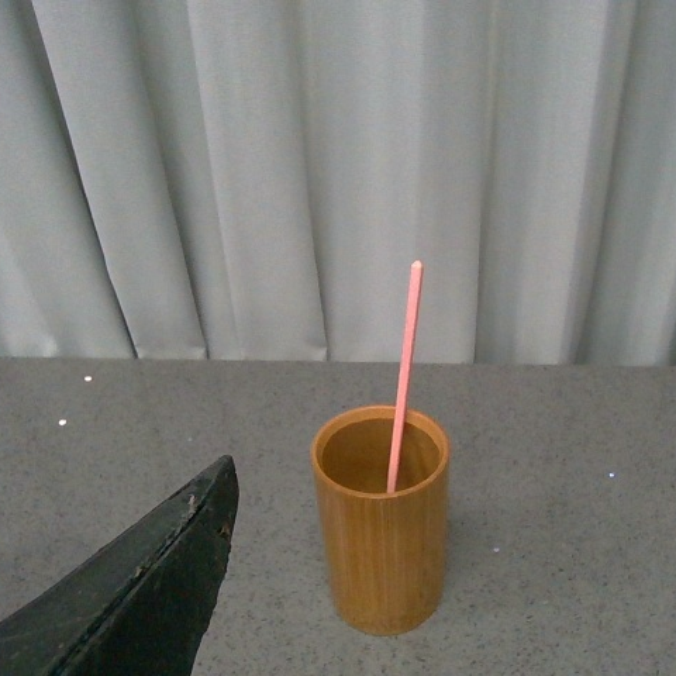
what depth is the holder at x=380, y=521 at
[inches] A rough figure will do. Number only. 12
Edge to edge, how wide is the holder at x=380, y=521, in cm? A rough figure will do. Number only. 8
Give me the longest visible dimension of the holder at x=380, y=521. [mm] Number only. 149
